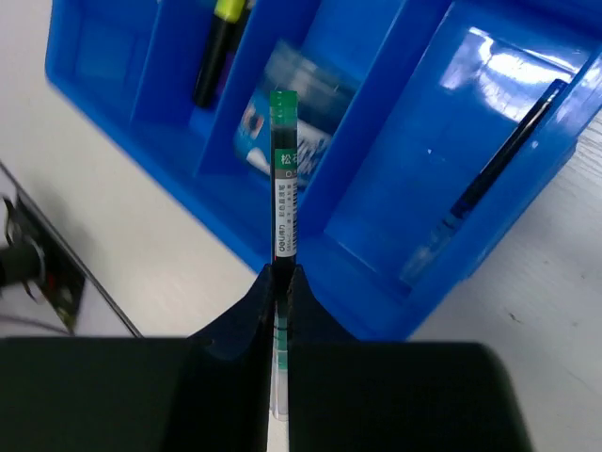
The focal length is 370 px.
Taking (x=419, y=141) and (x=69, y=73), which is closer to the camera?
(x=419, y=141)

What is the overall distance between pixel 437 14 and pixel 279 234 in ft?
0.54

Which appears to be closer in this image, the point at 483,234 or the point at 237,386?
the point at 237,386

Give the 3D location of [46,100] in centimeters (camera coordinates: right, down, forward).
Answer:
(-33.2, -17.1, 47.4)

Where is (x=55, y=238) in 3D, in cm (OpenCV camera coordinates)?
(-34.8, 1.0, 51.7)

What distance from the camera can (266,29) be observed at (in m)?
0.23

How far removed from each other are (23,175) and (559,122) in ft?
2.17

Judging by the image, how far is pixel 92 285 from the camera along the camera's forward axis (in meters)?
0.48

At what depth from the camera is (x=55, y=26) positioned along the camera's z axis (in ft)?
0.94

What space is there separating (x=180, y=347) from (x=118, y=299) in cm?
48.5

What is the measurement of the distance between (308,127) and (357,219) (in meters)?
0.08

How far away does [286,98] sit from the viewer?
120 millimetres

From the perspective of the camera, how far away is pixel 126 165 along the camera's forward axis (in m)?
0.40

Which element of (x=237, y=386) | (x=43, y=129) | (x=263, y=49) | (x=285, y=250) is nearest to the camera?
(x=237, y=386)

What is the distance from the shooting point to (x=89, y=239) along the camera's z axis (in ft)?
1.55

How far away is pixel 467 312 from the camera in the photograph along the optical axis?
0.23 metres

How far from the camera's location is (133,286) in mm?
436

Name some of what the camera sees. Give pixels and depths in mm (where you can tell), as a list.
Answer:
- blue-white tape roll (315, 94): 200 mm
- yellow-ended marker (221, 39): 280 mm
- bright blue tray (372, 301): 227 mm
- thin black pen (499, 169)
